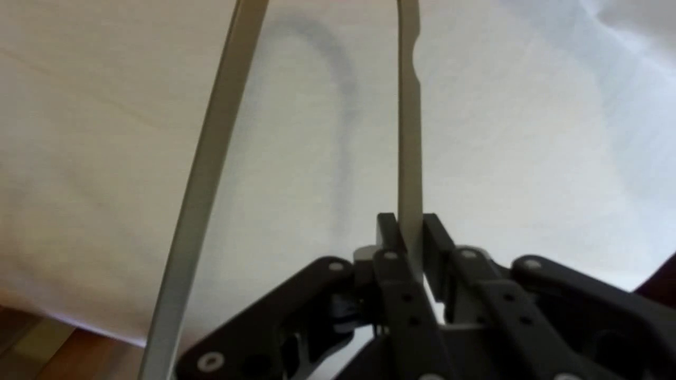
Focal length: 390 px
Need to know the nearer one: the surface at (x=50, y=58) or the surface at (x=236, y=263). The surface at (x=50, y=58)
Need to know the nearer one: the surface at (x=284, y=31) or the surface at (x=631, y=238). The surface at (x=284, y=31)
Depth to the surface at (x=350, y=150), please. Approx. 24.6 centimeters
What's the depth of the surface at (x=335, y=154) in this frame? Approx. 24.7 centimeters
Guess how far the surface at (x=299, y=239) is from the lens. Approx. 27.4 centimeters
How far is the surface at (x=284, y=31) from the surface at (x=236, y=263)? Approx. 16.4 centimeters
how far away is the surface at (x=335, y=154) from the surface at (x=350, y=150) Approx. 1.0 centimeters
